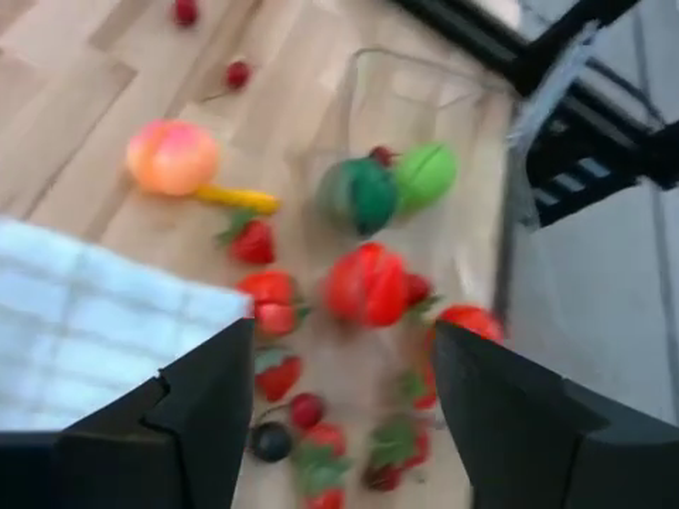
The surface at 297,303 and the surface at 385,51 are 13 inches apart.
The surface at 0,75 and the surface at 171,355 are 9 inches apart.
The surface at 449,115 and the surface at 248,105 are 9 inches apart.
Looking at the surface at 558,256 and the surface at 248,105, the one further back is the surface at 558,256.
